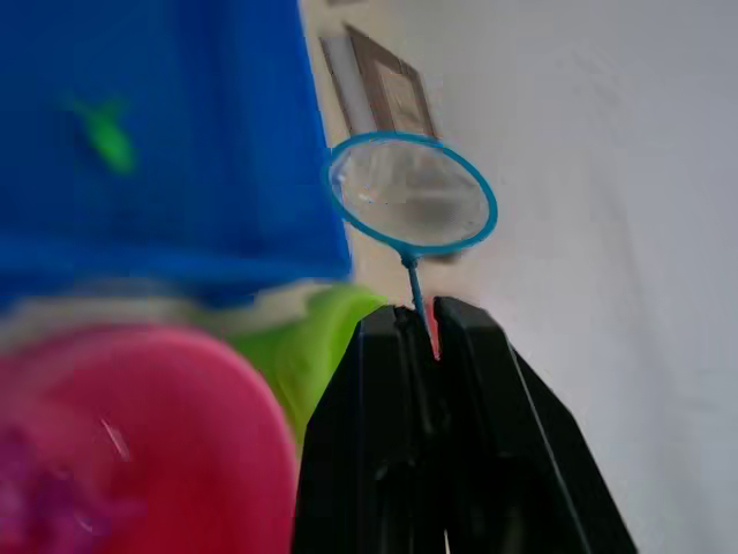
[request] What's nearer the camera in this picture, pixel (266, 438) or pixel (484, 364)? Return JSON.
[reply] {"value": "pixel (484, 364)"}
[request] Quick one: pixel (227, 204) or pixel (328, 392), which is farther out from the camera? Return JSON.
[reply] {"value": "pixel (227, 204)"}
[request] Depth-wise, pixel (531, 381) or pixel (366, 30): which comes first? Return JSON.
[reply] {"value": "pixel (531, 381)"}
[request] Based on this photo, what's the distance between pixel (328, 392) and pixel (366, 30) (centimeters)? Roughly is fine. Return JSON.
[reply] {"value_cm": 55}
